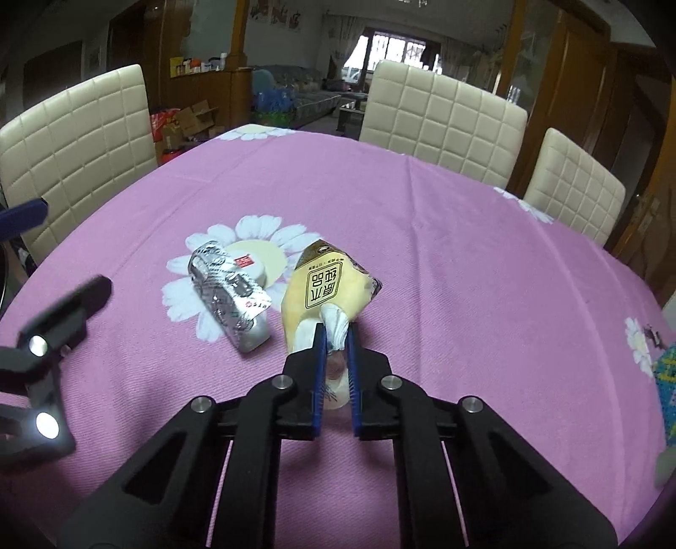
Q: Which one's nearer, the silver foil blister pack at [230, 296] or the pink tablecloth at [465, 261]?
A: silver foil blister pack
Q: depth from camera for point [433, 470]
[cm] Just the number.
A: 4.4
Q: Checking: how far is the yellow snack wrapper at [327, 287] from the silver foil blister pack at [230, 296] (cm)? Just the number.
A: 6.0
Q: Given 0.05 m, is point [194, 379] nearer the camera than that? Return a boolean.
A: false
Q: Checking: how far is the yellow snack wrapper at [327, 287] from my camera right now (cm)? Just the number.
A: 13.5
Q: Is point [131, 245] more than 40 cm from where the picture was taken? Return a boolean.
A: false
